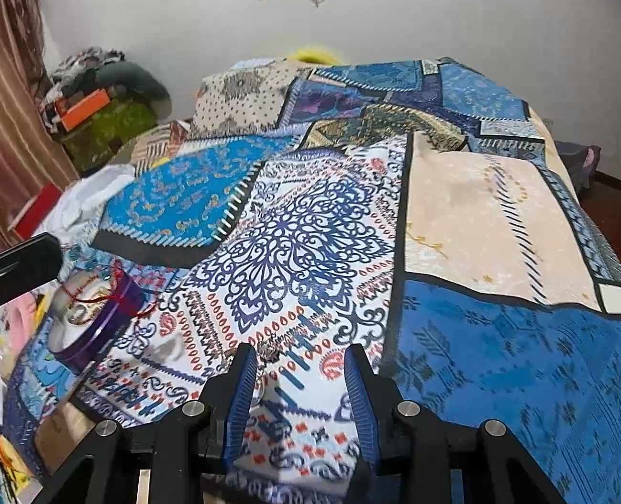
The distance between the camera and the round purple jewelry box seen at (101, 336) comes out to 18.3cm.
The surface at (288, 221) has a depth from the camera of 19.9cm.
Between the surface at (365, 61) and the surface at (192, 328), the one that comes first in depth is the surface at (192, 328).
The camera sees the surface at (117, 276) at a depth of 21.2cm.
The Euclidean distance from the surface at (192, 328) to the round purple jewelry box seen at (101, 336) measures 9.8cm.
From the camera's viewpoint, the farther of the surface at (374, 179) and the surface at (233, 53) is the surface at (233, 53).
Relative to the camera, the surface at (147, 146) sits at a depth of 97.8cm.
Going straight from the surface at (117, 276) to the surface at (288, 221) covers 15.4cm.
